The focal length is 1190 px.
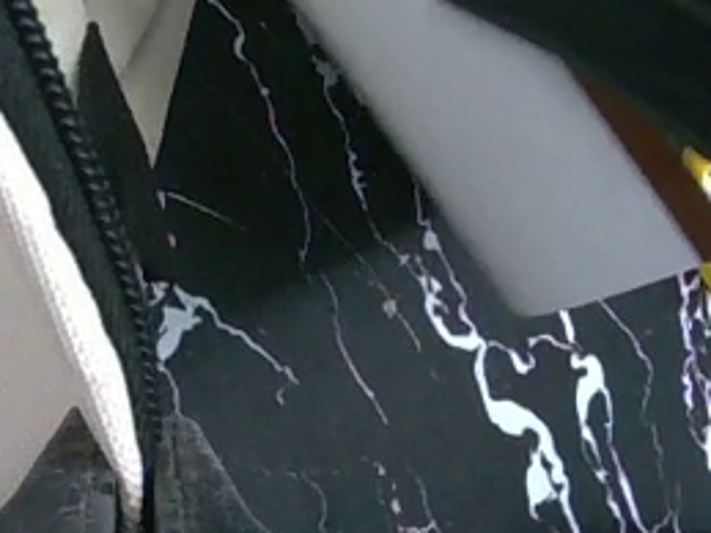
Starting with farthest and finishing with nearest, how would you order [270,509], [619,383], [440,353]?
1. [619,383]
2. [440,353]
3. [270,509]

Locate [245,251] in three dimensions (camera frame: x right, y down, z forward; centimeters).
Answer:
(-3.5, -0.5, 37.3)

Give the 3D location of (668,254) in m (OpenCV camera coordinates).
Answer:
(0.067, -0.003, 0.274)

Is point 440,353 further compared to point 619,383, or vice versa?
point 619,383

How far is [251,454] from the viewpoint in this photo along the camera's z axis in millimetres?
362

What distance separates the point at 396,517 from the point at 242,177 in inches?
4.83

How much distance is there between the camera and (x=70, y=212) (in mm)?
111

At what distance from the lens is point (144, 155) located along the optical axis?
0.347 meters

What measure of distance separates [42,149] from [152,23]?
24.7 cm

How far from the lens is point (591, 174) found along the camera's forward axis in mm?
273

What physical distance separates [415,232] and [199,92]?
96 mm

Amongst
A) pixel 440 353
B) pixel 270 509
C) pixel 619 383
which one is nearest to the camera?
pixel 270 509

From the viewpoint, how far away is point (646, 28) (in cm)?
23.7

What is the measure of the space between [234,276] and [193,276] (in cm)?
1.5

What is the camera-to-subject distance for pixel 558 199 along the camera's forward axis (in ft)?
0.920

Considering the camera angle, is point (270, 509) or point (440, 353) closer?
point (270, 509)

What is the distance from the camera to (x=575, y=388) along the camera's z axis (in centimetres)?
46.4

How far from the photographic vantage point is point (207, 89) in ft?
1.223

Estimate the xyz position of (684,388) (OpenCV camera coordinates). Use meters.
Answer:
(0.130, 0.050, 0.508)

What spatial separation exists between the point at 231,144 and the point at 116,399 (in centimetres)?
27.1

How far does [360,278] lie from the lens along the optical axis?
403mm

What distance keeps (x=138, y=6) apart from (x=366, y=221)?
0.111m
